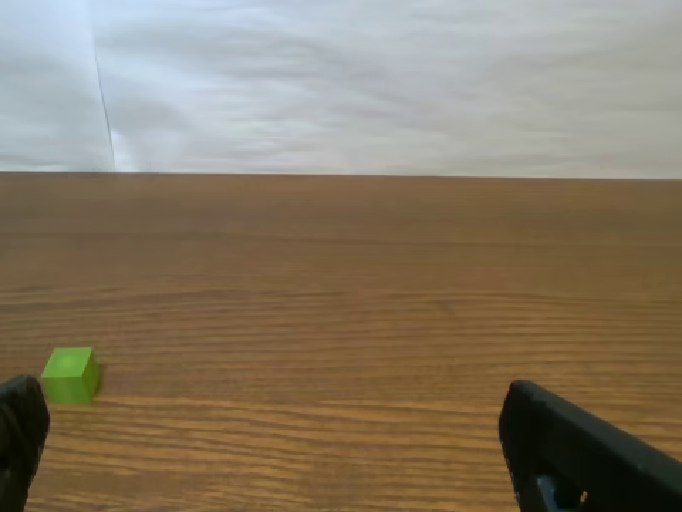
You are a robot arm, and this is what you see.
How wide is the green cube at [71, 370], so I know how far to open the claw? 1.4 inches
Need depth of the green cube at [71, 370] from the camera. 11.6 inches
